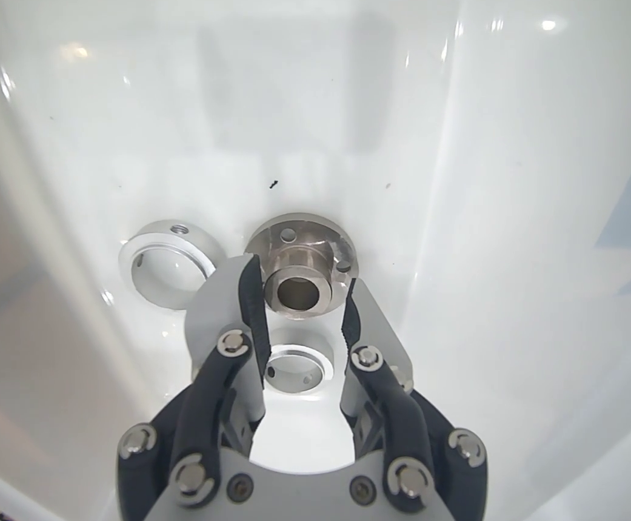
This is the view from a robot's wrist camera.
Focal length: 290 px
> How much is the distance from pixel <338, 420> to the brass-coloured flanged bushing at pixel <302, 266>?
about 0.159 meters
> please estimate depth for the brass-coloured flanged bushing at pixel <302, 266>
about 0.120 meters
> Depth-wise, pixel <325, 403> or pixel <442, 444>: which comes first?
pixel <442, 444>
